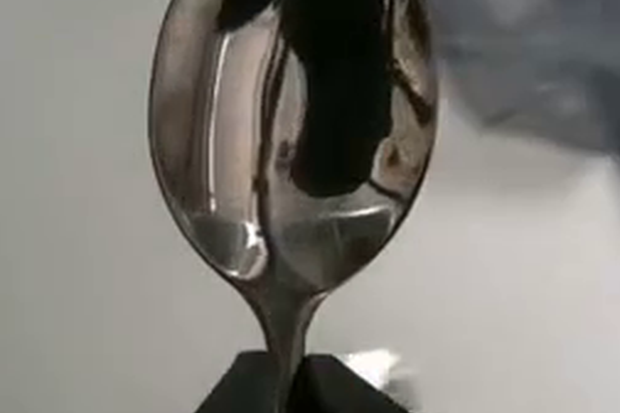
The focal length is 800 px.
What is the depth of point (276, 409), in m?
0.088
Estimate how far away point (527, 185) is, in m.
0.469
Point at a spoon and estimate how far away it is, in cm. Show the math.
Location: (291, 82)
Edges: (165, 18), (413, 199)
Size in the image = √((413 - 165)² + (199 - 18)²) = 307 px
Real size ≈ 4.1 cm
Depth = focal length · real size / size in the image = 800 · 4.1 / 307 = 10.7 cm
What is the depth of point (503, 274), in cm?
41.4
